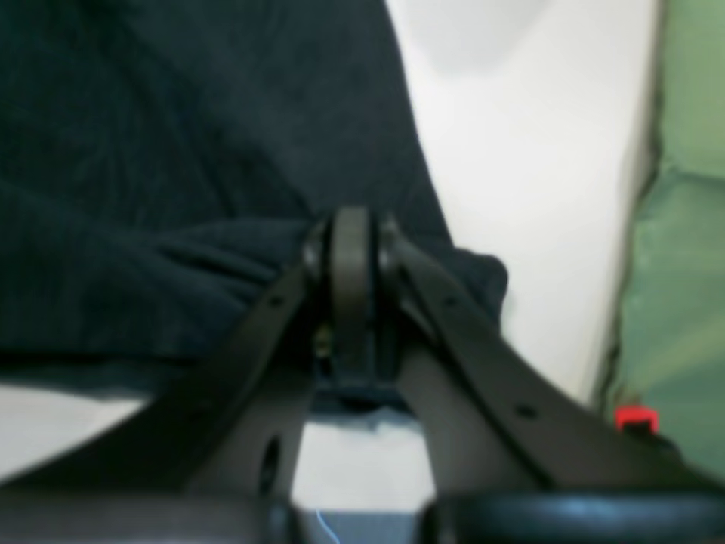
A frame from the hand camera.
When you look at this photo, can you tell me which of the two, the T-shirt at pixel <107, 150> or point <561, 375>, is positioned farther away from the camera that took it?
Point <561, 375>
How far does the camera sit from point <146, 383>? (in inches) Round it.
6 inches
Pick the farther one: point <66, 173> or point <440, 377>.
Point <66, 173>
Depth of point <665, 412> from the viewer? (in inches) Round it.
10 inches
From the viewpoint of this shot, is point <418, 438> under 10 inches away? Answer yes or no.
Yes
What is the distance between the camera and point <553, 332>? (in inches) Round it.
9 inches
